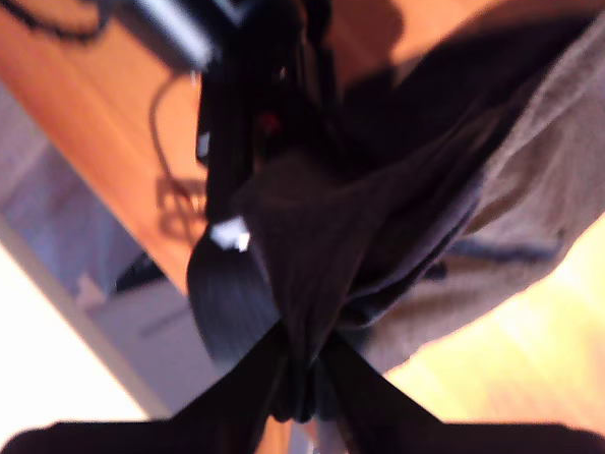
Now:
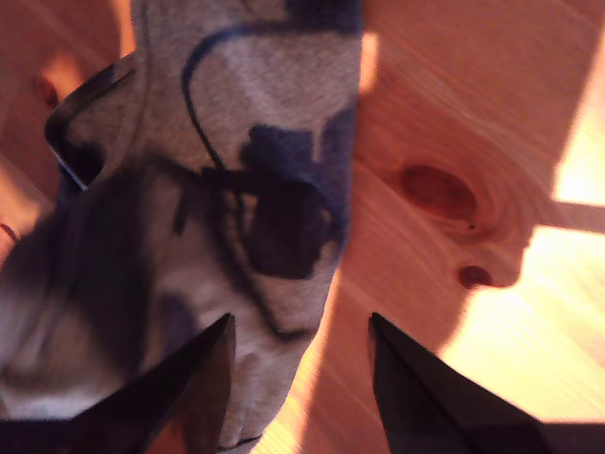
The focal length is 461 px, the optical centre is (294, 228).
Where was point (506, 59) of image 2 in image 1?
out of view
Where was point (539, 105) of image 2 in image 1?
out of view
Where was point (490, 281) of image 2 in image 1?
out of view
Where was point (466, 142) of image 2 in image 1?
out of view
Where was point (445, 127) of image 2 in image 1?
out of view
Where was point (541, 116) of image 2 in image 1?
out of view
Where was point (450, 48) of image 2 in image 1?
out of view
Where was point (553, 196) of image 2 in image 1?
out of view
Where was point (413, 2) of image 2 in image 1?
out of view
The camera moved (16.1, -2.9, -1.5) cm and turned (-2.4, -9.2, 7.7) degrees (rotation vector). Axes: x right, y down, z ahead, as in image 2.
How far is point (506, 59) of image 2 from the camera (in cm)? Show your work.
In image 1: out of view, so can't triangulate
Estimated depth ≈ 18.2 cm
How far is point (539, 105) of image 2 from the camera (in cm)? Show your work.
In image 1: out of view, so can't triangulate
Estimated depth ≈ 18.1 cm
